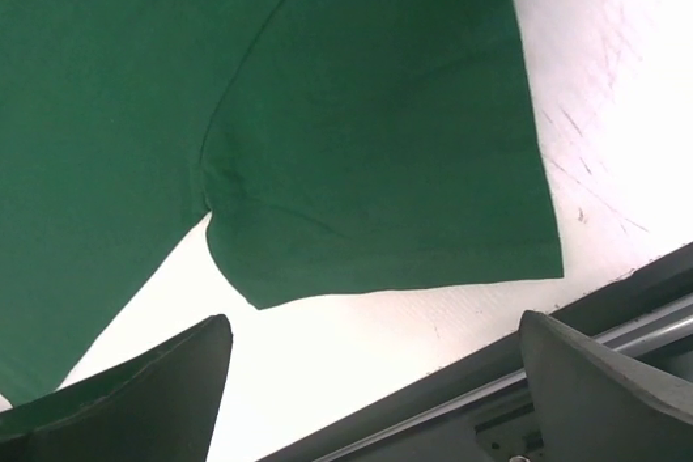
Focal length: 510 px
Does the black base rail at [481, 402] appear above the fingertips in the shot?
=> Nope
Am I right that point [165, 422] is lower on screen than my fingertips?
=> Yep
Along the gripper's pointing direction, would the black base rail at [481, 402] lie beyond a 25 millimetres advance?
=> Yep
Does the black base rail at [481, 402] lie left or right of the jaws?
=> right
